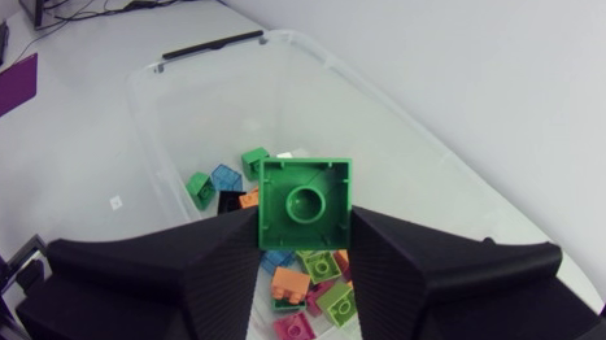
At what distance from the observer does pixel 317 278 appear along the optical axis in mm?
287

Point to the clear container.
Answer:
(330,61)

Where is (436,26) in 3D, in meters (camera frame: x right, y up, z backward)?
(0.207, 0.215, -0.381)

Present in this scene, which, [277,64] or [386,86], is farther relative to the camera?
[386,86]

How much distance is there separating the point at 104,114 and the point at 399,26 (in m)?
0.522

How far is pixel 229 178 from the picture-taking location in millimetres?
339

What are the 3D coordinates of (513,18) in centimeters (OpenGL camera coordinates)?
(28.8, 19.6, -28.6)

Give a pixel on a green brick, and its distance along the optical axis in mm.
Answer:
[306, 201], 107 mm

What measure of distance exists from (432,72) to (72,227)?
57.9 cm

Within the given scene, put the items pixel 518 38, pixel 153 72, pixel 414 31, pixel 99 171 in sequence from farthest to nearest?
pixel 414 31 > pixel 99 171 > pixel 518 38 > pixel 153 72

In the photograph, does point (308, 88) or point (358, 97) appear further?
point (308, 88)

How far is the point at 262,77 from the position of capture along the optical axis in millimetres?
308

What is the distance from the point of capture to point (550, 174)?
0.344 m

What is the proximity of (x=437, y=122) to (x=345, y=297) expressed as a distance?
0.351 m

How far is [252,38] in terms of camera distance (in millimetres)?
268

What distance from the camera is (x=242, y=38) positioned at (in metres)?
0.263

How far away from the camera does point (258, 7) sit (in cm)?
65.0

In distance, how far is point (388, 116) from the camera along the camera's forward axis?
237mm

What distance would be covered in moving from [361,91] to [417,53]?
256 millimetres
